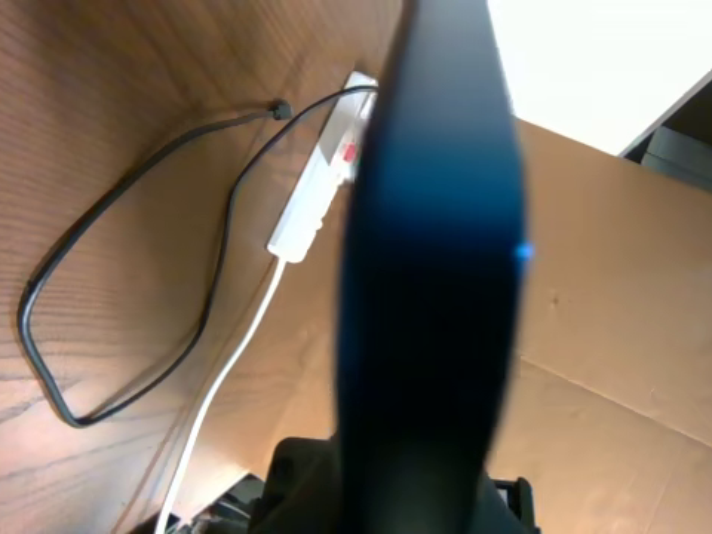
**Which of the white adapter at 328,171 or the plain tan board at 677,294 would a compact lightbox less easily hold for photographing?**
The plain tan board.

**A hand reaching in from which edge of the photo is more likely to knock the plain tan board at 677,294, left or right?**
Right.

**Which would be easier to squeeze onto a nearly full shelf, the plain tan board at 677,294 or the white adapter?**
The white adapter.

